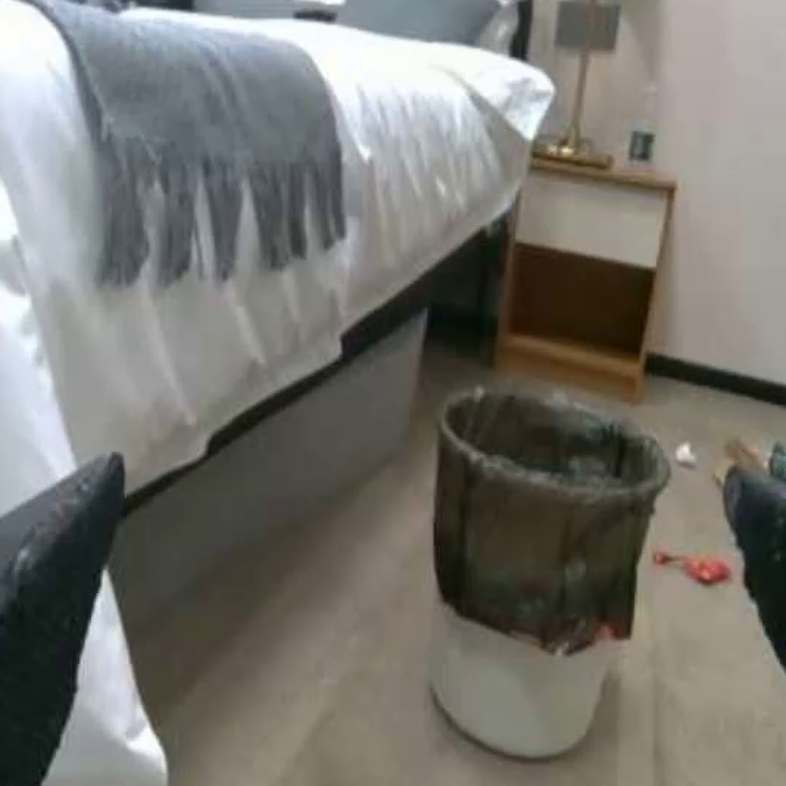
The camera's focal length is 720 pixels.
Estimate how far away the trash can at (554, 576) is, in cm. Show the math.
Real size ≈ 20.1 cm
Endpoints: (436, 568), (634, 582)
Apparent size = √((634 − 436)² + (582 − 568)²) = 198 px
Depth = focal length × real size / apparent size = 720 × 20.1 / 198 = 73.1 cm
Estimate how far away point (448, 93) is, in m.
1.390
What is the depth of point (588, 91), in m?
1.965
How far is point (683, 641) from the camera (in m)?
1.018
